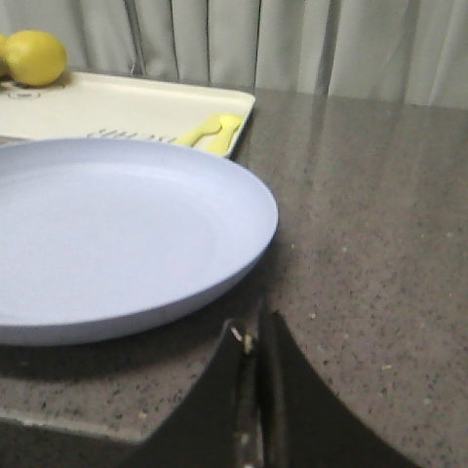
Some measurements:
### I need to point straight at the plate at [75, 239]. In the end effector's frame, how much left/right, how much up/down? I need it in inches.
Go 4.3 inches left and 1.7 inches down.

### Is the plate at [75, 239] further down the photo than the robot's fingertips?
No.

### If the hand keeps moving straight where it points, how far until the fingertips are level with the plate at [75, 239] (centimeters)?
Around 17.8 centimeters forward.

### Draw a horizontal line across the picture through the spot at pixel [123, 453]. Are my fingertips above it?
Yes.

